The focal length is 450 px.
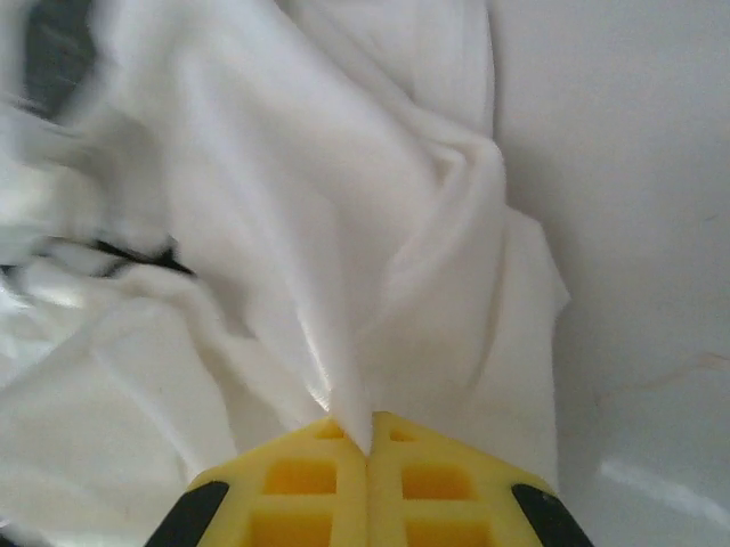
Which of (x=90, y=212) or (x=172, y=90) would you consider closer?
(x=172, y=90)

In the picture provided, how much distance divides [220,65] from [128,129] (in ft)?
0.186

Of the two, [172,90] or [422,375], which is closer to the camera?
[422,375]

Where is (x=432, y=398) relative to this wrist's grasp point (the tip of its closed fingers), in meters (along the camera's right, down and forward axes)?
(0.016, -0.003, 0.016)

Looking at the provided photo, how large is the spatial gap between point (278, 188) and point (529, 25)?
81 millimetres

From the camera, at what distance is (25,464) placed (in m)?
0.137

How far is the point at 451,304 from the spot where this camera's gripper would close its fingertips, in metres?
0.037

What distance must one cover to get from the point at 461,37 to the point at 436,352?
0.088 meters

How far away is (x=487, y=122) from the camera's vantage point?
12.4 cm

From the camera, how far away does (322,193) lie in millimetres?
131

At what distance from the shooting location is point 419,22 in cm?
13.2

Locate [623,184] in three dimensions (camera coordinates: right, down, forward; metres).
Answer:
(0.065, -0.022, 0.110)

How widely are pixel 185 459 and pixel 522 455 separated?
9.7 centimetres

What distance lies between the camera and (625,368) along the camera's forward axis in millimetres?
116

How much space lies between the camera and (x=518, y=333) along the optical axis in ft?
0.373

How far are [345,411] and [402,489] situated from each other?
0.075ft

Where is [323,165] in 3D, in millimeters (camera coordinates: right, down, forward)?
(-12, -32, 131)

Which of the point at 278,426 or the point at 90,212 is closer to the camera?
the point at 278,426

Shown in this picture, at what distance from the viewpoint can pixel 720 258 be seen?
4.00 inches

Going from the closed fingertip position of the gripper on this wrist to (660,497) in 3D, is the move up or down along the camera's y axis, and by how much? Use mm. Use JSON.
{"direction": "down", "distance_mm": 25}

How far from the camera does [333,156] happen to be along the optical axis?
0.129 m

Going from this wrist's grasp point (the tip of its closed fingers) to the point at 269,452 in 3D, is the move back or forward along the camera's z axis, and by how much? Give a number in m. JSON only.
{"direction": "back", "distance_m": 0.022}

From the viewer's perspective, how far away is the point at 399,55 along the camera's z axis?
0.136 m

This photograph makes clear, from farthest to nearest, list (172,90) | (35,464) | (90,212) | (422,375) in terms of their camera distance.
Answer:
(90,212) → (172,90) → (35,464) → (422,375)

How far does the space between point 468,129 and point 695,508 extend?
113 mm

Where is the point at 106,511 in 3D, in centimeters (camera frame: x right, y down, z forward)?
(-8.0, 7.4, 13.9)

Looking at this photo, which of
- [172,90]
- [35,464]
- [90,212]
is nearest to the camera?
[35,464]
